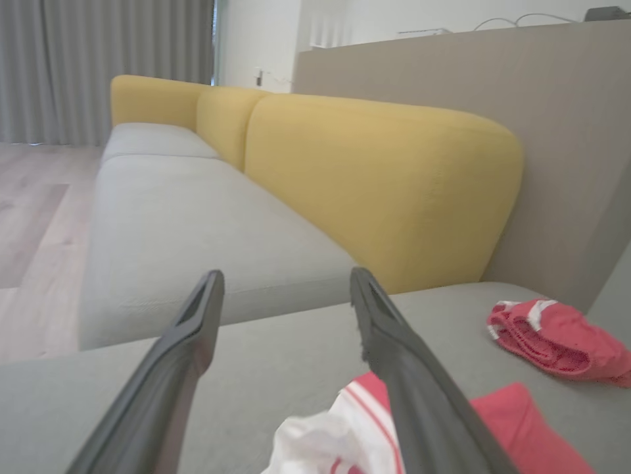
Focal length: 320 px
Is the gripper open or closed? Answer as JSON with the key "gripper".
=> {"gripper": "open"}
What's the z-distance of the spot at (265,384) from the camera?
=> 32.7 cm.
Please compute the straight-line distance between the spot at (152,188) and the garment at (508,422).
=> 90.4 cm.
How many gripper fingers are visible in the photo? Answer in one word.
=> Two
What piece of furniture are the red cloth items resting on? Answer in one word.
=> Sofa
